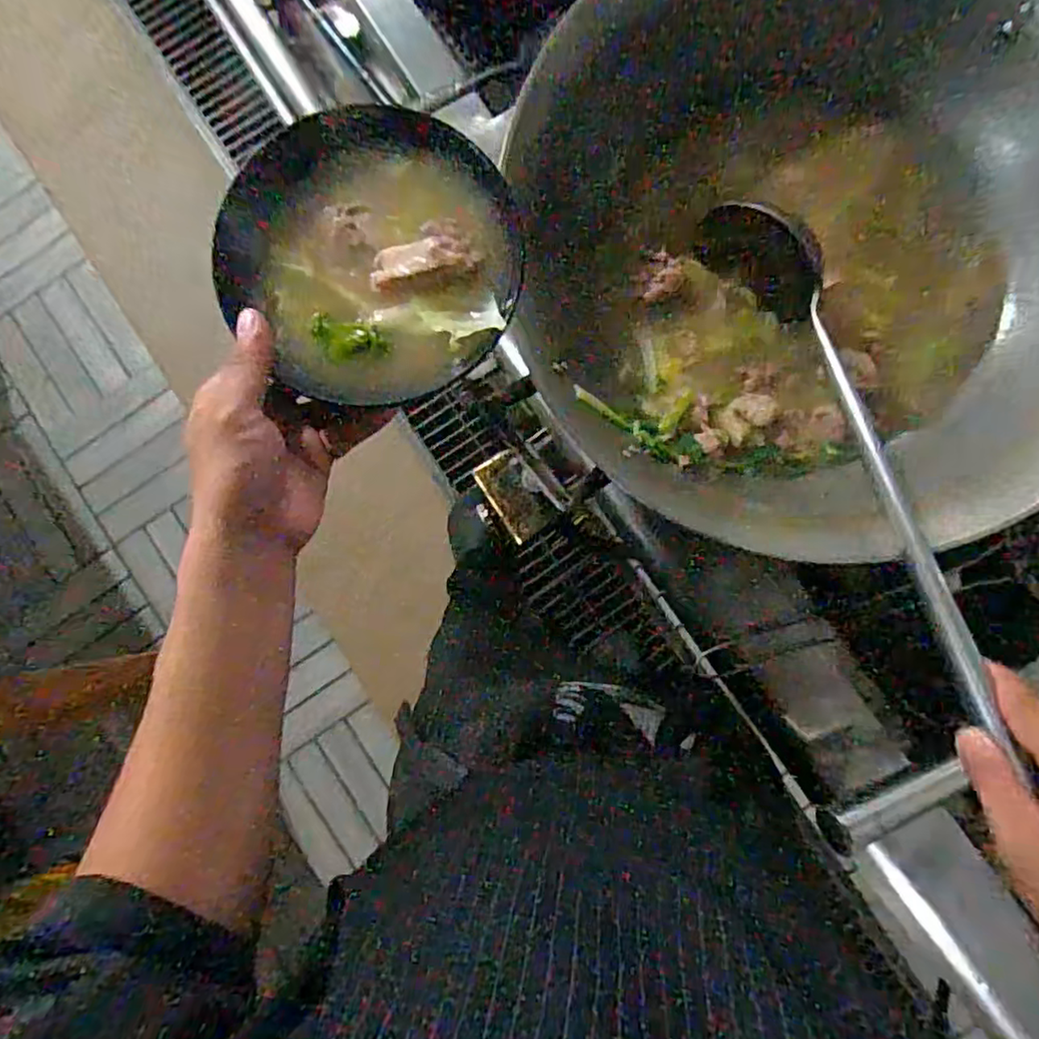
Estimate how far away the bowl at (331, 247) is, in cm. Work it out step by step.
Endpoints: (210, 260), (525, 260)
Real span ~ 19.0 cm
Span in pixels = 525 - 210 = 315 px
Focal length ~ 640 px
Depth = focal length * real span / span in pixels = 640 * 19.0 / 315 = 38.6 cm
